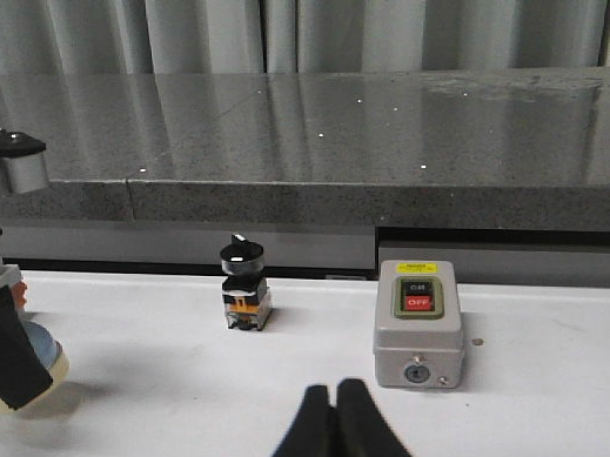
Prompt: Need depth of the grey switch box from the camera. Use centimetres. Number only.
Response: 37.3

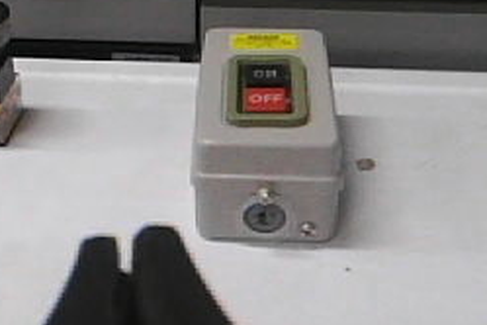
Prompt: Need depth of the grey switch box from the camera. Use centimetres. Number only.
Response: 37.6

